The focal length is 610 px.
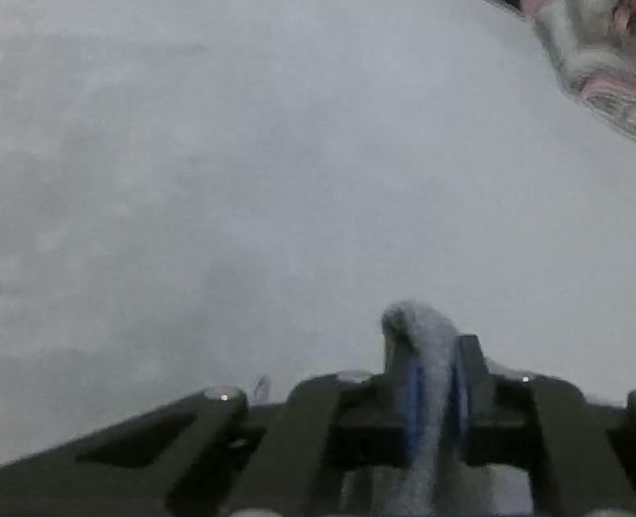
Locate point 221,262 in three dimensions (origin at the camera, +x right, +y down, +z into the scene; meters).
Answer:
(-0.036, 0.002, 0.226)

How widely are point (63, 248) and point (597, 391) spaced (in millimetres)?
227

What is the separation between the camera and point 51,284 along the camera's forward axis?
0.594 ft

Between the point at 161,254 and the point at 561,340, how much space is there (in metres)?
0.186

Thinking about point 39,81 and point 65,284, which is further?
point 39,81

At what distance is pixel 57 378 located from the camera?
0.158 m

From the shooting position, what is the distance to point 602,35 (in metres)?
0.825

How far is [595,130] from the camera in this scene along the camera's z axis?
0.682 meters

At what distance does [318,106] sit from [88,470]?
1.067ft

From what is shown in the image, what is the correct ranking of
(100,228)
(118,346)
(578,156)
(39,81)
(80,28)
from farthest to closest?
(578,156) > (80,28) > (39,81) > (100,228) > (118,346)

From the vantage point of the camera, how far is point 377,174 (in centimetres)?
33.4

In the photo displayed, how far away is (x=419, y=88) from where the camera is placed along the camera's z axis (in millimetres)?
495

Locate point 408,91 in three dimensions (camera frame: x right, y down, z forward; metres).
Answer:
(0.071, -0.133, 0.475)

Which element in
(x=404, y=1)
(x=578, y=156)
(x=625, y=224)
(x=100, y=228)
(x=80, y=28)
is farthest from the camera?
(x=404, y=1)

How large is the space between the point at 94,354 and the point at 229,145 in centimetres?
14.8

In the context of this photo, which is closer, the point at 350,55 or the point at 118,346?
the point at 118,346

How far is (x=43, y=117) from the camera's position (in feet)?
0.795

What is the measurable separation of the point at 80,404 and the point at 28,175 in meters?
0.100

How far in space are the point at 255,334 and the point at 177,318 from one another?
0.089 ft

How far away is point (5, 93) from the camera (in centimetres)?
24.2

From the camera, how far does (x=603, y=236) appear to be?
40.5 cm

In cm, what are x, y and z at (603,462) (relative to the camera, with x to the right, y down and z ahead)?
(3.6, 2.8, 7.1)

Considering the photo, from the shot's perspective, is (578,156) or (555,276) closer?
(555,276)
